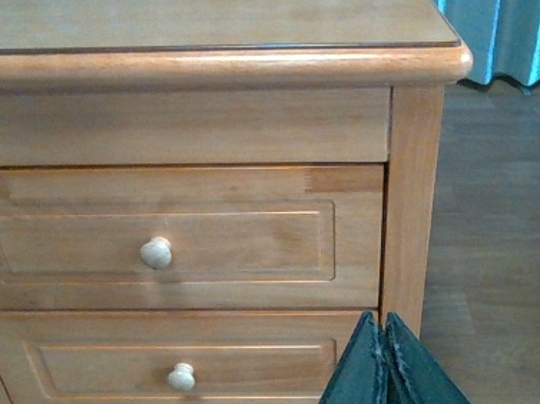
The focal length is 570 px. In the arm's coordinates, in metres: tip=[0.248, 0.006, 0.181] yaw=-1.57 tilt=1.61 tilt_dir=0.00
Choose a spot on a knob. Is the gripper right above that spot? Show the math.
Knob: at (153, 251)
Where the gripper would land: below the image
Error right in the image ≈ -0.146 m
Error up in the image ≈ 0.304 m
Image right, in the arm's axes = (cos(yaw), sin(yaw)) = (cos(-1.57), sin(-1.57)) = (0.001, -1.000)
Image up, in the arm's axes = (-sin(yaw), cos(yaw)) = (1.000, 0.001)
Move = error right * image right + error up * image up = -0.146 * (0.001, -1.000) + 0.304 * (1.000, 0.001) = (0.304, 0.146) m
Target = tip + move = (0.248, 0.006) + (0.304, 0.146) = (0.552, 0.152) m
Length of the move = sqrt(0.304^2 + 0.146^2) = 0.337 m
Lined up (within 0.02 m)? 0.337 >= 0.02, so no
